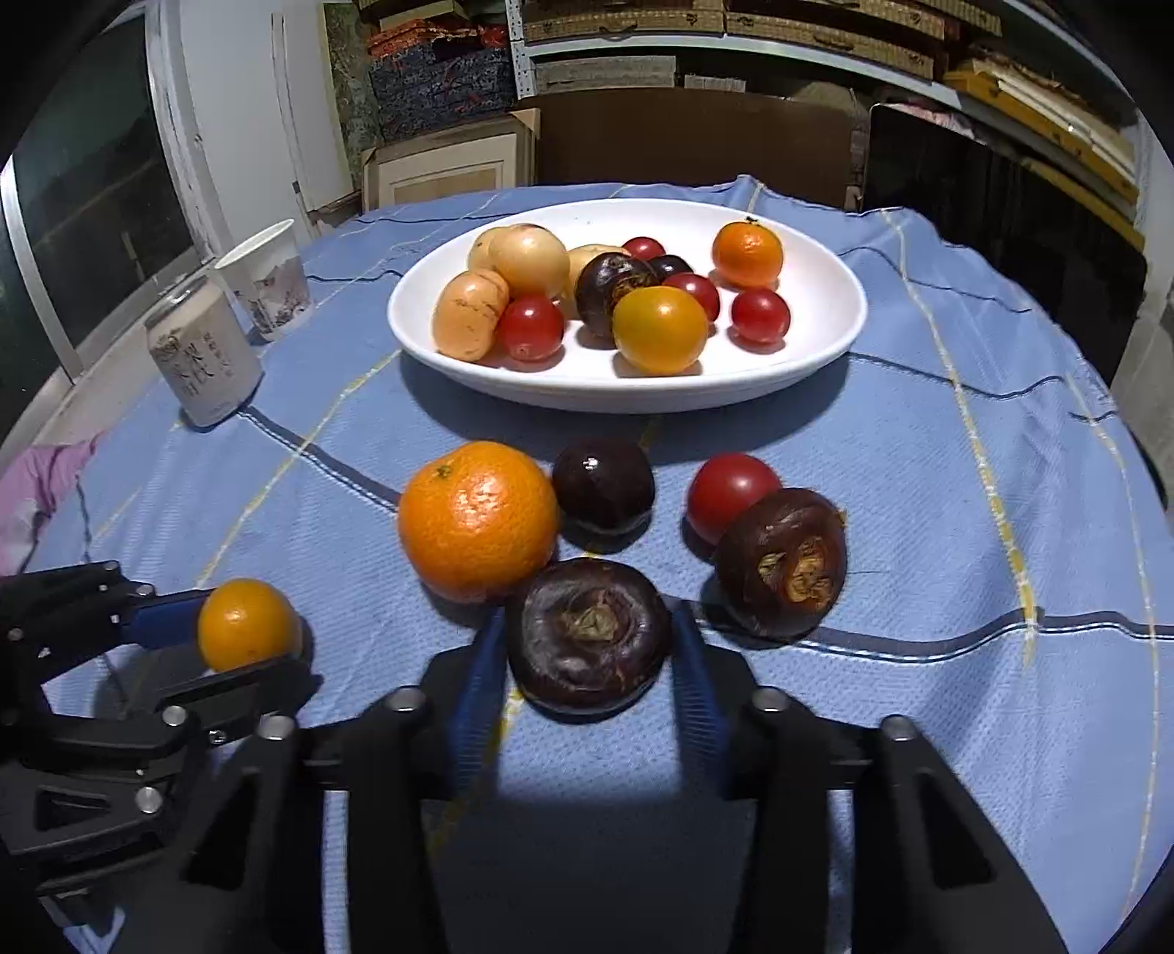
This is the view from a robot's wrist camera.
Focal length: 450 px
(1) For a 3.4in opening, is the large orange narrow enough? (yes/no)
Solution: yes
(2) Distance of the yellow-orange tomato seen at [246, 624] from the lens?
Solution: roughly 4in
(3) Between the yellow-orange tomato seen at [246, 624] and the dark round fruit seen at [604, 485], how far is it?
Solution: roughly 5in
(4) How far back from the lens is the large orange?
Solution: roughly 4in
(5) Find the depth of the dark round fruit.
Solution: roughly 5in
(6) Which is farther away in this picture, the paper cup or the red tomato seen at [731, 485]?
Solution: the paper cup
